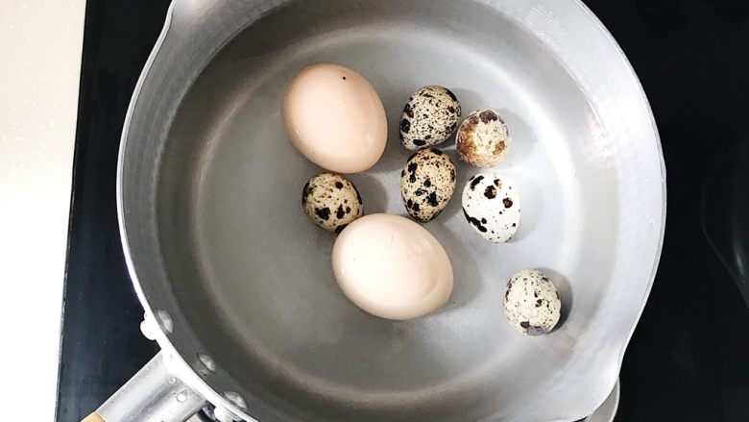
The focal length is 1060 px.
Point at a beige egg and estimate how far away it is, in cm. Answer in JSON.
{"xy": [392, 267], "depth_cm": 44.9}
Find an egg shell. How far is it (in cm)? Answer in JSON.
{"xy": [427, 184], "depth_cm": 46.7}
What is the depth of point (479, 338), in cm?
48.8
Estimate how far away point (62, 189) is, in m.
0.497
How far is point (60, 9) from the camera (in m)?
0.512
